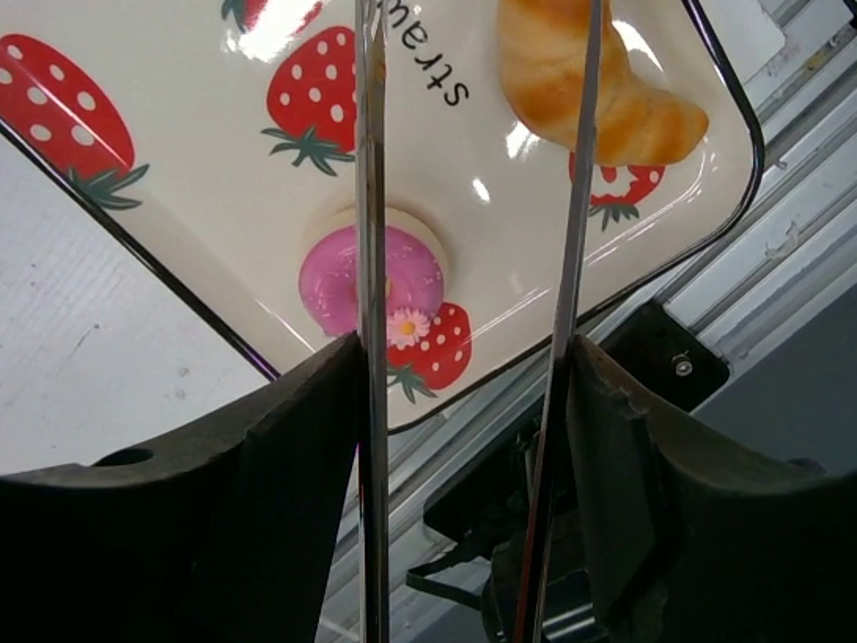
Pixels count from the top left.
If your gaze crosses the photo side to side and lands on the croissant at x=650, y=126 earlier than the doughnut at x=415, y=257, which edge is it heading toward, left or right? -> left
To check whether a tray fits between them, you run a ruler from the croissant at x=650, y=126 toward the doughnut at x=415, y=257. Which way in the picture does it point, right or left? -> left
